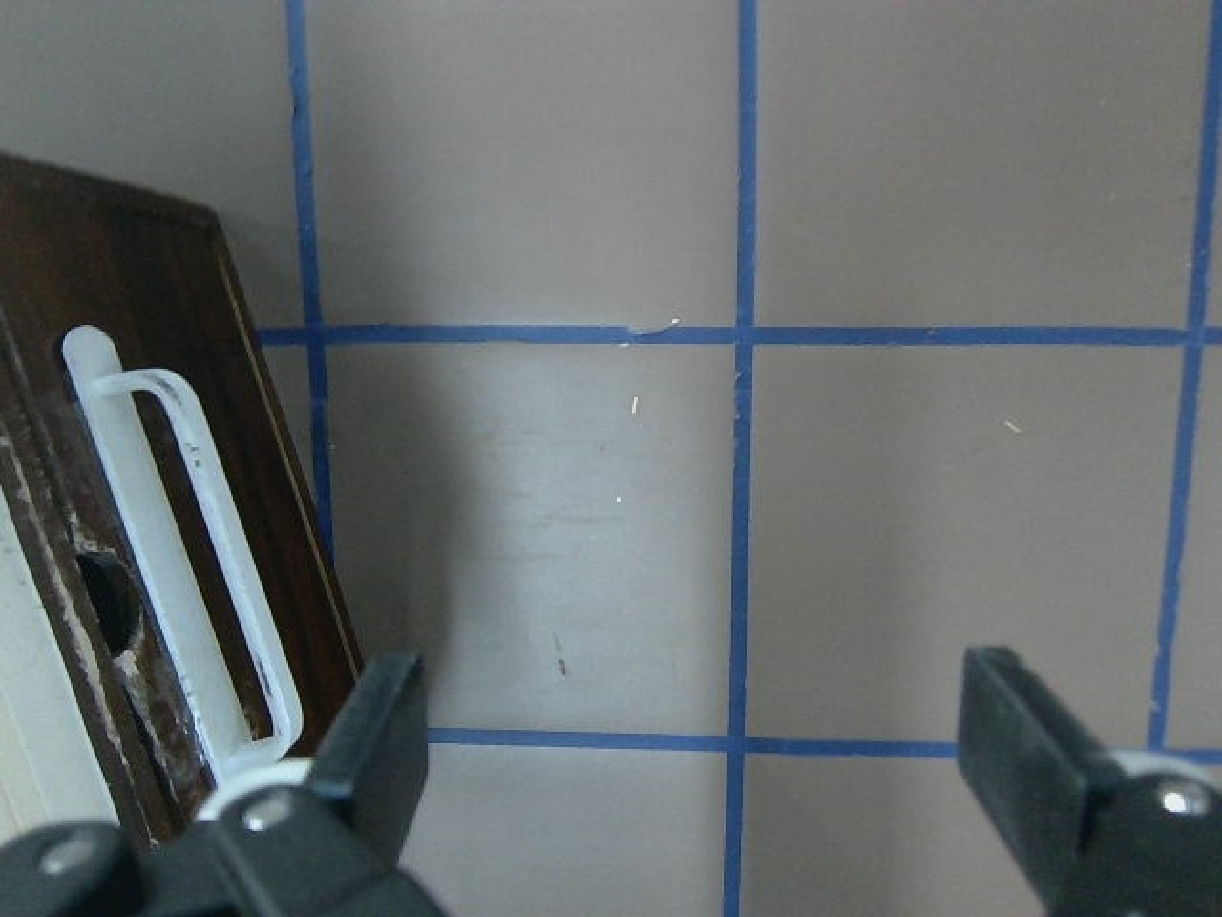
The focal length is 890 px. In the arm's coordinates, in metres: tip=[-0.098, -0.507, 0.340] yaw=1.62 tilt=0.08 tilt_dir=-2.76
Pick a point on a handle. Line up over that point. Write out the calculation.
Handle: at (104, 386)
Spot straight below the gripper: (678, 444)
Offset right in the picture ≈ -0.214 m
Offset up in the picture ≈ 0.045 m
Picture right, in the arm's axes = (cos(yaw), sin(yaw)) = (cos(1.62), sin(1.62)) = (-0.049, 0.999)
Picture up, in the arm's axes = (-sin(yaw), cos(yaw)) = (-0.999, -0.049)
Move = offset right × picture right + offset up × picture up = -0.214 × (-0.049, 0.999) + 0.045 × (-0.999, -0.049) = (-0.034, -0.216) m
New position = tip + move = (-0.098, -0.507) + (-0.034, -0.216) = (-0.132, -0.723) m
Length of the move = √((-0.034)² + (-0.216)²) = 0.219 m
Lined up already (within 0.02 m)? 0.219 ≥ 0.02, so no
